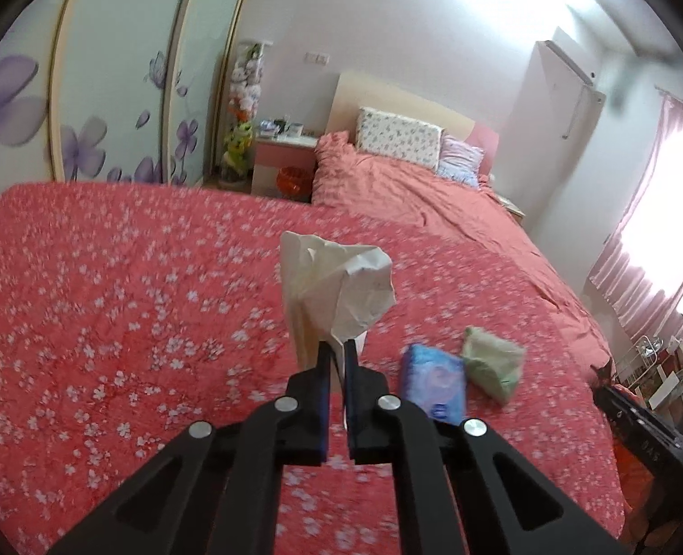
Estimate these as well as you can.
Comparing the surface at (359, 71) and the red flowered bedspread at (114, 305), the more distant object is the surface at (359, 71).
Comparing the crumpled white paper at (339, 287) and the surface at (572, 276), the more distant object is the surface at (572, 276).
Comparing the surface at (303, 111) and the surface at (366, 488), the more distant object is the surface at (303, 111).
